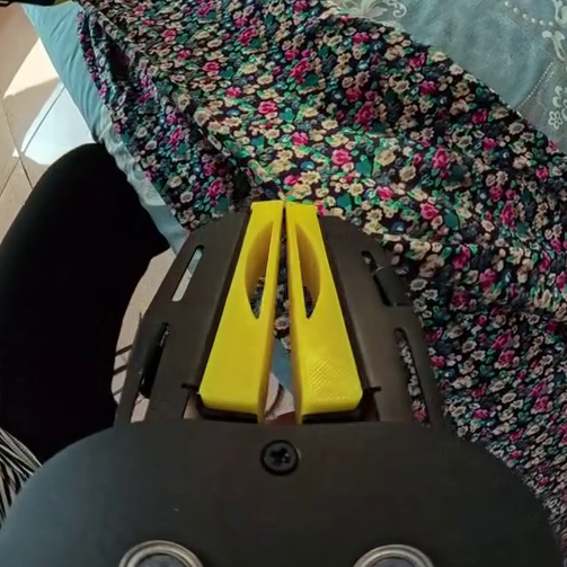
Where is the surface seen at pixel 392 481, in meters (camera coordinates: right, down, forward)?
(0.018, 0.035, 0.048)

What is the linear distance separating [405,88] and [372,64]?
2.6 cm

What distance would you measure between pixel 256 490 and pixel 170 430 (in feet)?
0.061

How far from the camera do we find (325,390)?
6.7cm

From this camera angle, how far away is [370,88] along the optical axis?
0.549 feet

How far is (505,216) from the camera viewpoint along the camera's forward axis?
160 millimetres

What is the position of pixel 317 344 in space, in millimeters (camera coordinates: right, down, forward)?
(8, 14, 75)

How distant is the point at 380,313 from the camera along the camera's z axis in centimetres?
7.9

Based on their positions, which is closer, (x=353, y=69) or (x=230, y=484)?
(x=230, y=484)

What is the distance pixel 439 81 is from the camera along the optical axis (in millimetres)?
152

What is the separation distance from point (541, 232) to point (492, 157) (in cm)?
5.7

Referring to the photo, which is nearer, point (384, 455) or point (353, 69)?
point (384, 455)

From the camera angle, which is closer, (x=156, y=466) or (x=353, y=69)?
(x=156, y=466)

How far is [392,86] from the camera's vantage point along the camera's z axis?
161 millimetres

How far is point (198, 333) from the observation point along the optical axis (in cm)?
7.4

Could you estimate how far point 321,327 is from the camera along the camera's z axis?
78 mm

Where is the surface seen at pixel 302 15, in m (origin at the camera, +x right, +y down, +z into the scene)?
(0.014, -0.180, 0.164)

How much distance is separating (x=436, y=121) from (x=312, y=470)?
19.1cm

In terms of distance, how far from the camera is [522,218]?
6.19 inches

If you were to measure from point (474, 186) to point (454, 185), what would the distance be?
0.013m

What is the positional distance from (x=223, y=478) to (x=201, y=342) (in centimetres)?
3.2
